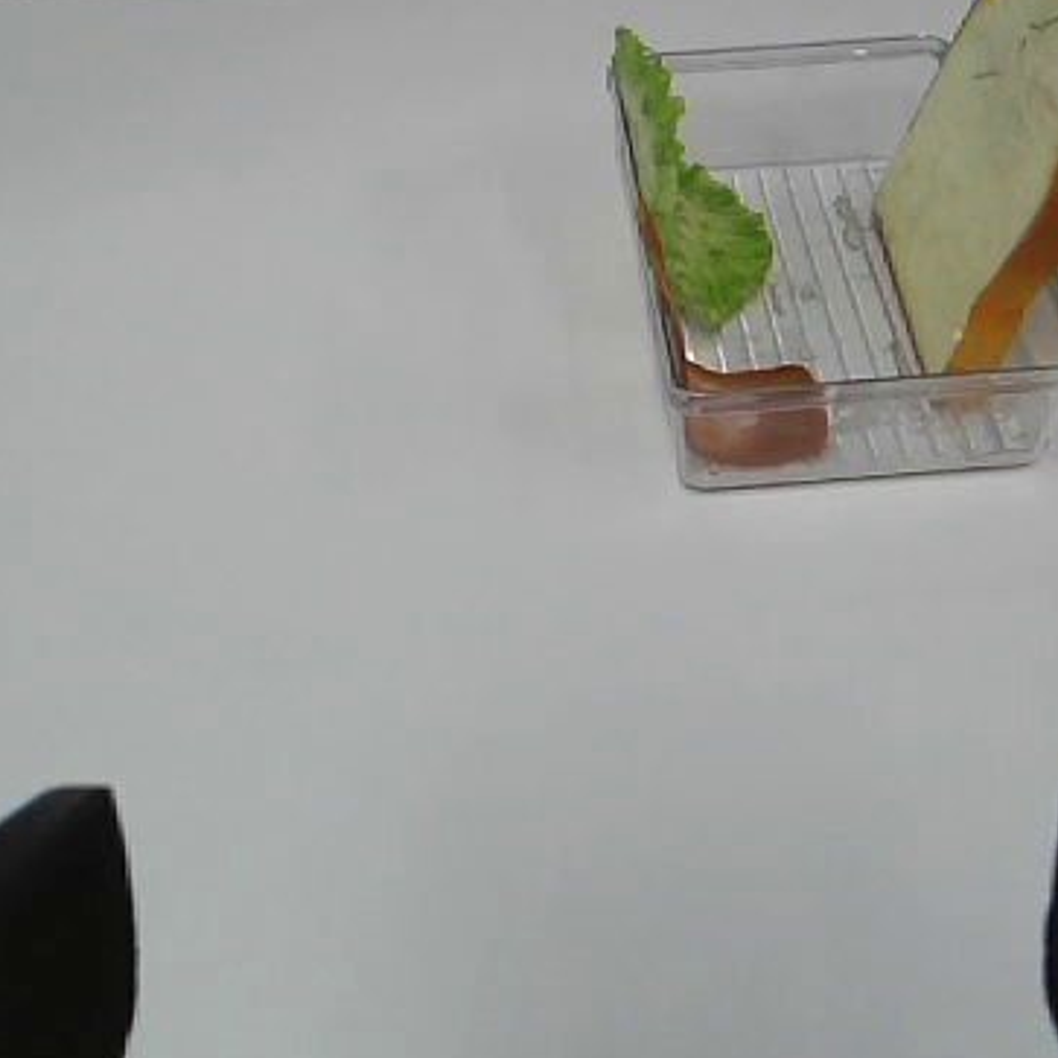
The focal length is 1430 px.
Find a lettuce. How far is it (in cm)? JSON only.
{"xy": [718, 246], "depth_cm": 50.6}
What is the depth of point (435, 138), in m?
0.60
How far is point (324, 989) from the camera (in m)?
0.36
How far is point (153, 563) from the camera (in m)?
0.46
